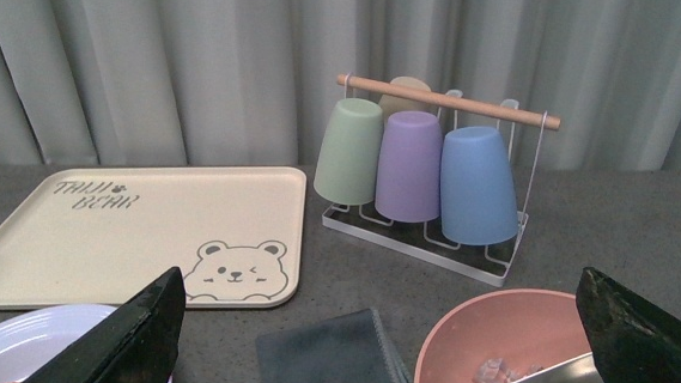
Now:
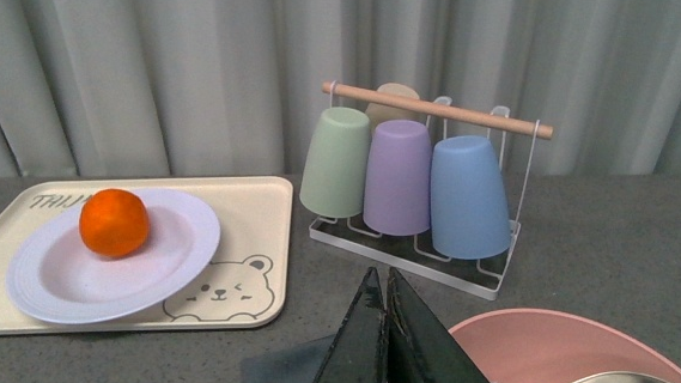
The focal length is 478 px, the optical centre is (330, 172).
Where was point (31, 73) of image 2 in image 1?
[57, 64]
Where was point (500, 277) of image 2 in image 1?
[508, 264]
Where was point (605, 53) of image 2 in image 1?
[614, 49]
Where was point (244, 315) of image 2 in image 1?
[259, 296]
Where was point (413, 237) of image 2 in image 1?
[423, 224]
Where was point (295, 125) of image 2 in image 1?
[308, 117]
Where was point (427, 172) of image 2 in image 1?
[437, 162]
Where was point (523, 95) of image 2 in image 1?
[533, 89]
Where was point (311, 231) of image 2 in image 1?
[324, 219]
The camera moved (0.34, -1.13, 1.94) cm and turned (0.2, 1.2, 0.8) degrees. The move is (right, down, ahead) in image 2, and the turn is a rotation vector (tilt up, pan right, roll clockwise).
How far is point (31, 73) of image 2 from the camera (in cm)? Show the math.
In image 1: (57, 64)
Lens distortion: small
With the camera's turn undone = (57, 64) rotated by (-0.2, -1.2, -0.8) degrees = (42, 68)
Disparity in x = 42 − 31 = 11 px
Pixels from centre = 42 − 330 = -288 px
Depth = (focal length × move right − pixels from centre × move ahead) ÷ disparity = (478 × 0.34 − (-288) × 1.94) ÷ 11 = (162.52 − (-558.72)) ÷ 11 = 721.24 ÷ 11 = 65.6 cm
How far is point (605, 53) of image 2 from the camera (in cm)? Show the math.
In image 1: (614, 49)
Lens distortion: small
With the camera's turn undone = (614, 49) rotated by (-0.2, -1.2, -0.8) degrees = (599, 48)
Disparity in x = 599 − 605 = -6 px, too small to triangulate
Depth ≈ 65.4 cm
